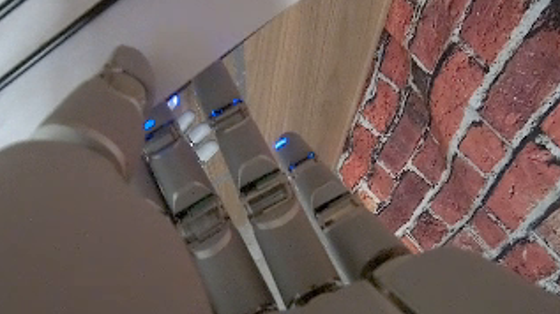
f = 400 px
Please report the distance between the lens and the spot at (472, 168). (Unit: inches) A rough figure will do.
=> around 24 inches
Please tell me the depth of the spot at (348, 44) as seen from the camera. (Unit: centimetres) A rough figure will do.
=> around 64 centimetres
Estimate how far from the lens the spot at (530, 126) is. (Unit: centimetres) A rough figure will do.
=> around 51 centimetres
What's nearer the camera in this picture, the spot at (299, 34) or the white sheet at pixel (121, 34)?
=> the white sheet at pixel (121, 34)
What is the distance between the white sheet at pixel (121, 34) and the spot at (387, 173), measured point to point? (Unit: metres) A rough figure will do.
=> around 0.72 metres
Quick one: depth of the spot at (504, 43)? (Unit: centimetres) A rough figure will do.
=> around 50 centimetres
